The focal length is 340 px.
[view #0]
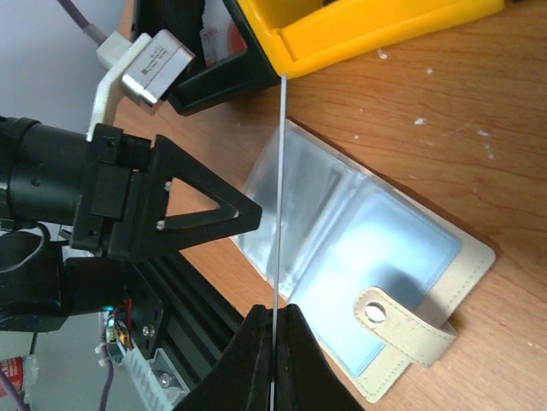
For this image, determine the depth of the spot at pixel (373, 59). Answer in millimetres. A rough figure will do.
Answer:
203mm.
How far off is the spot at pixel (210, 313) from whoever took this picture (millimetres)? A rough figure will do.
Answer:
295mm.
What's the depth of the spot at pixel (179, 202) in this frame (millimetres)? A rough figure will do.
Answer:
337mm.
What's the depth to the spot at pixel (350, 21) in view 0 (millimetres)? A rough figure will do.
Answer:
169mm.
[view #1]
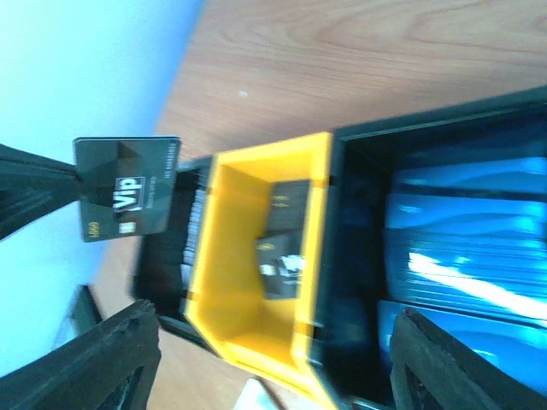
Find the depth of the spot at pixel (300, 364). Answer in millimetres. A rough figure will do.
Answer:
194mm.
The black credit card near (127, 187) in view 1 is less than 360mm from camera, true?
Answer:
Yep.
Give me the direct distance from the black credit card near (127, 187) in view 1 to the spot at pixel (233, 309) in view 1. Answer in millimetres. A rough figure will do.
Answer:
147mm.
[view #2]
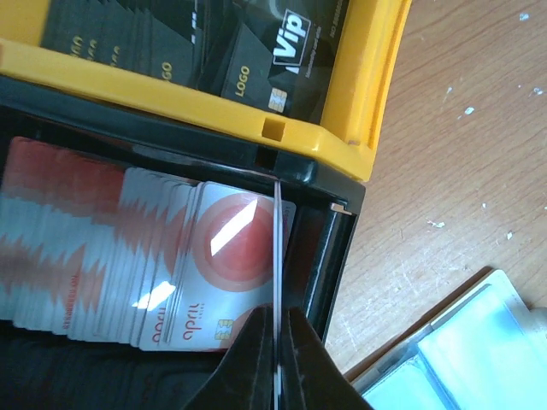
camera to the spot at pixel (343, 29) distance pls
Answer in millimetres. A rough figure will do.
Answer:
175mm.
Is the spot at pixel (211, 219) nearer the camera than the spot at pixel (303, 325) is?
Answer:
Nope.
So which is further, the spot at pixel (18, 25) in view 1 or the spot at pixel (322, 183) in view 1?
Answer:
The spot at pixel (18, 25) in view 1.
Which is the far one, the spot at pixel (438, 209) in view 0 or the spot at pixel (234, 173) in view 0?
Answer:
The spot at pixel (234, 173) in view 0.
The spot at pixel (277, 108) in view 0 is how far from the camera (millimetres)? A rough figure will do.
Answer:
254mm.
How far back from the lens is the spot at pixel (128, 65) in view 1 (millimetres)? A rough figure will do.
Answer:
598mm.
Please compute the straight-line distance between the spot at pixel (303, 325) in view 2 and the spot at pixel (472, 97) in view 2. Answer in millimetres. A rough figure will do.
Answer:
195mm.
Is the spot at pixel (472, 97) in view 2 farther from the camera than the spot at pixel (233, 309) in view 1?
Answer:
Nope.
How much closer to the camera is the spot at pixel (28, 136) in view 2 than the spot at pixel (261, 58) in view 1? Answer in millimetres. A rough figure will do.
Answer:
261mm.
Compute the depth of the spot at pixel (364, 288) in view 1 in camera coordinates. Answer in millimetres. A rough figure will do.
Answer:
216mm.
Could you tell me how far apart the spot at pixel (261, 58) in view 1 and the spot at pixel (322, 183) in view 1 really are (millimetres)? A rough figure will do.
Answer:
272mm.
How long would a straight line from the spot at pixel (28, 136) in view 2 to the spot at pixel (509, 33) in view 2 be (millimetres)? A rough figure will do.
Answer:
277mm.
